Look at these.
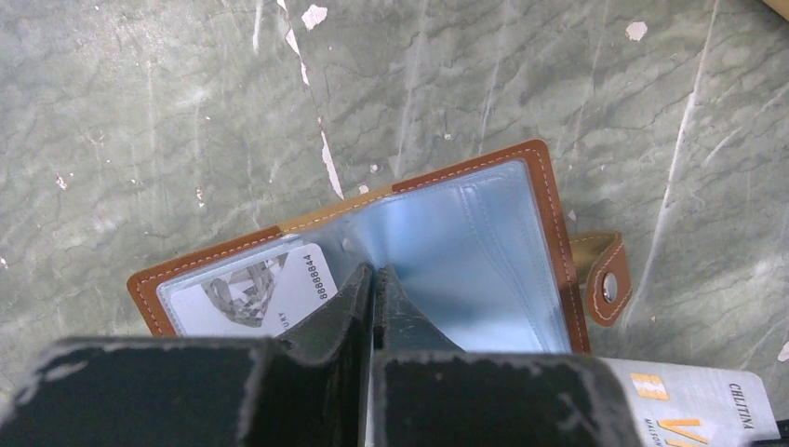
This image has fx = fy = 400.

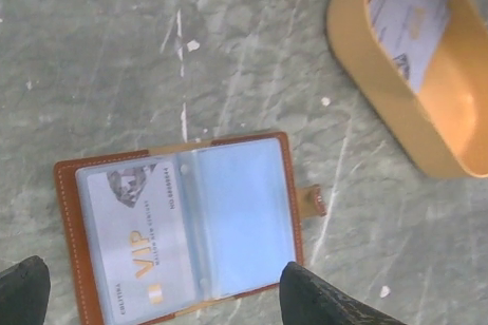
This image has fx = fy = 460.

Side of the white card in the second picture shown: right.
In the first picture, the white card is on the left.
